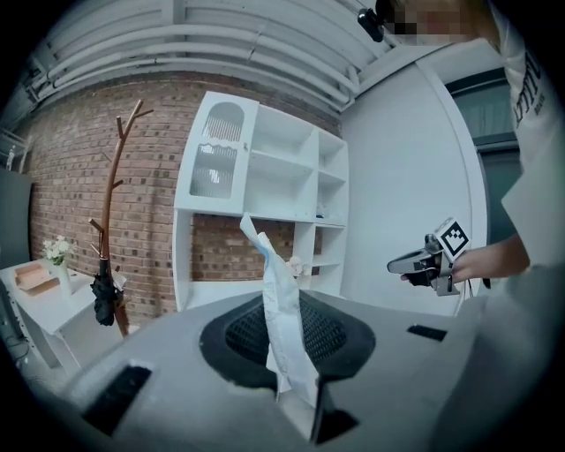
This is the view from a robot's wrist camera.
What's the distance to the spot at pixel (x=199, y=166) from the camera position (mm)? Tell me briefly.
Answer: It's 500 mm away.
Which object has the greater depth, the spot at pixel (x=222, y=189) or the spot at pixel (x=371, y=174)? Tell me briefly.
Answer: the spot at pixel (x=371, y=174)
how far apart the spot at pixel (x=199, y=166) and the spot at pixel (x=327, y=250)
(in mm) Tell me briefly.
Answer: That's roughly 985 mm.
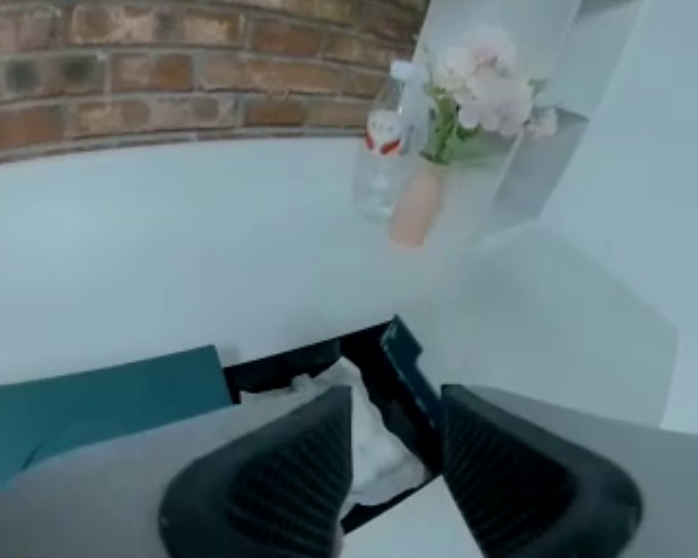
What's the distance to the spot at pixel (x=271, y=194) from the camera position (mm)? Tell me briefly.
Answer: It's 457 mm away.
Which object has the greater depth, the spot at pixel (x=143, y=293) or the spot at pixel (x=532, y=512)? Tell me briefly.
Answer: the spot at pixel (x=143, y=293)
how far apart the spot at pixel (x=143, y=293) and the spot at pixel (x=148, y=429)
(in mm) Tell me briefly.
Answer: That's roughly 184 mm.
